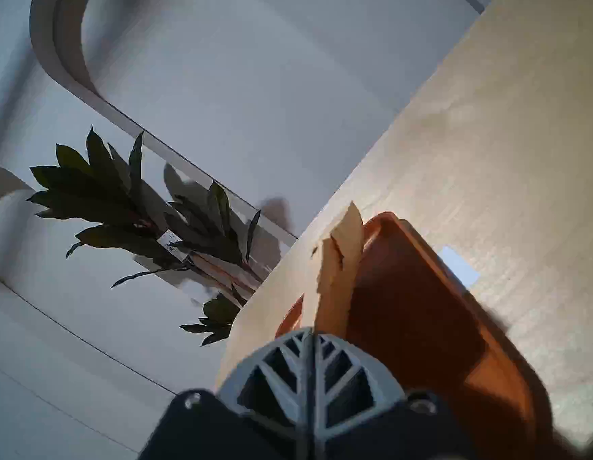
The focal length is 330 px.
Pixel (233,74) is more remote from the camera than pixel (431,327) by one hundred twenty-nine centimetres.
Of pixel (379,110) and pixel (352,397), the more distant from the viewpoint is pixel (379,110).
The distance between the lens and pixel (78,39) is one hundred forty-one centimetres.
